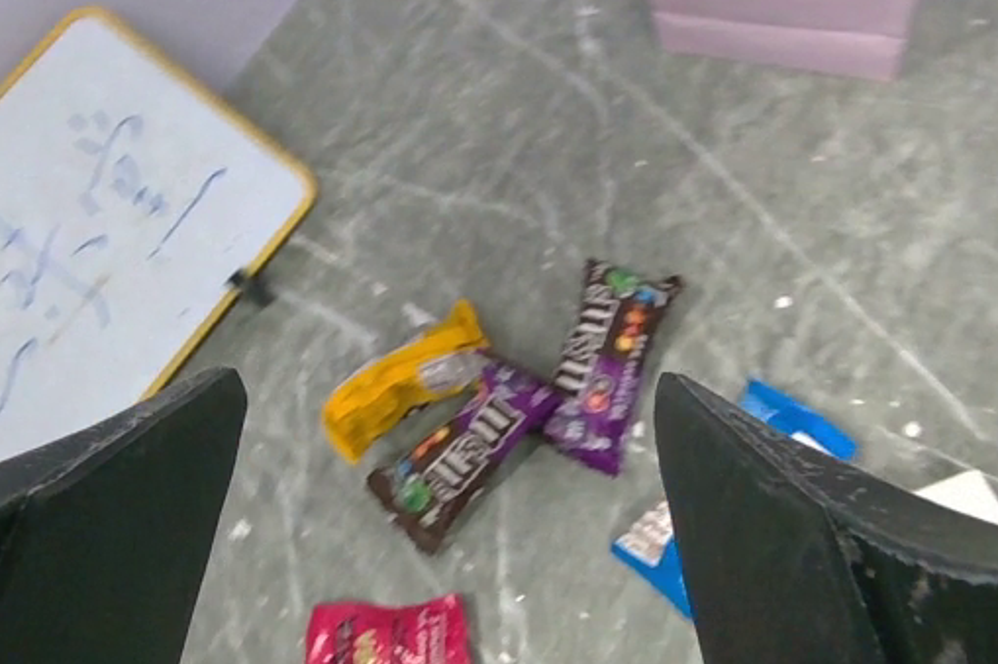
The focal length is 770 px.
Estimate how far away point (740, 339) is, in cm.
44.3
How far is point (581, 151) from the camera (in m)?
0.52
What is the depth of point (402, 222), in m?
0.55
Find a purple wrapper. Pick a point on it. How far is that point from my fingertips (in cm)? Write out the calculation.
Where the fingertips would meet: at (483, 394), depth ≈ 14.9 cm
Purple wrapper: at (598, 379), depth ≈ 43.6 cm
Ahead = object depth − fingertip depth = 43.6 − 14.9 = 28.7 cm
Right of the fingertips ≈ 6.8 cm
Down from the fingertips ≈ 2.8 cm
Straight-line distance = √(ahead² + right² + down²) = √(28.7² + 6.8² + 2.8²) = 29.6 cm
